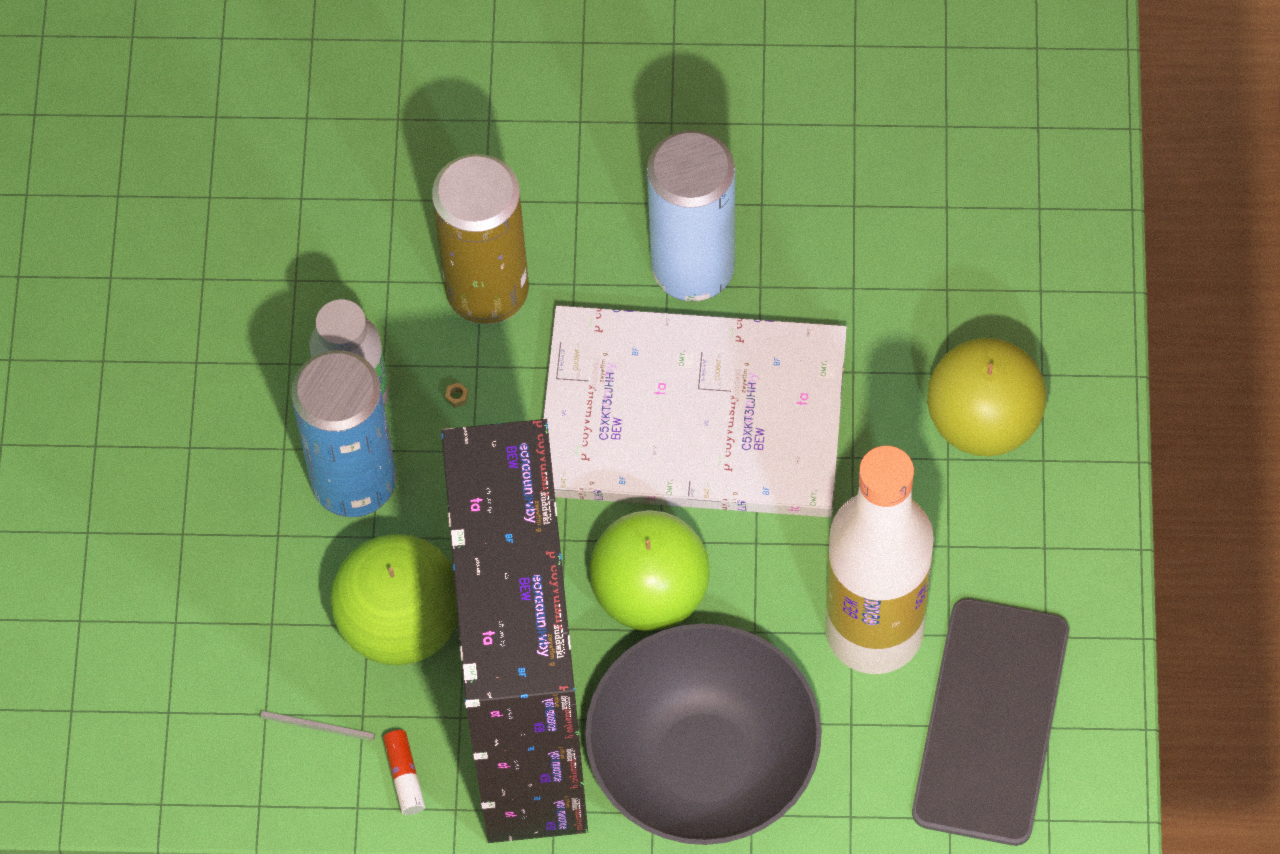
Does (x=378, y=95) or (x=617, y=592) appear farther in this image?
(x=378, y=95)

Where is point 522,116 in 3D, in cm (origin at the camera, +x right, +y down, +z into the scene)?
(-7.6, -20.1, 271.5)

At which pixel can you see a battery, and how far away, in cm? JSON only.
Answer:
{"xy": [404, 772], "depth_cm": 250.9}

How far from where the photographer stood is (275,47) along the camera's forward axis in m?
2.741

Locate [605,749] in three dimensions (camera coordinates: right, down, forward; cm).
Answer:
(-2.1, 19.2, 249.9)

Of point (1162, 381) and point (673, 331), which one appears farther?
point (1162, 381)

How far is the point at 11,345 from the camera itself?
2.652 metres

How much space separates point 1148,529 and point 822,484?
202mm

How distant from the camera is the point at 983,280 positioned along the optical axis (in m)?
2.658

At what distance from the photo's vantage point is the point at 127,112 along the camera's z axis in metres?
2.723

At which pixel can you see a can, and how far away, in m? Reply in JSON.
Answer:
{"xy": [344, 433], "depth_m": 2.483}

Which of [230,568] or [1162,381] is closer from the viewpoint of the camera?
[230,568]

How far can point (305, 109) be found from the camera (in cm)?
272.1

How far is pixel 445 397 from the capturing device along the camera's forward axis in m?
2.624

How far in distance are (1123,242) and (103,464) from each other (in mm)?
658

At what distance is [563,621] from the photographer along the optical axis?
2315mm

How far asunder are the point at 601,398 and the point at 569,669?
0.345 meters

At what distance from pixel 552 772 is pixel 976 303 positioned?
452 mm

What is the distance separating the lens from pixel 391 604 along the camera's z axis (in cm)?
249.5
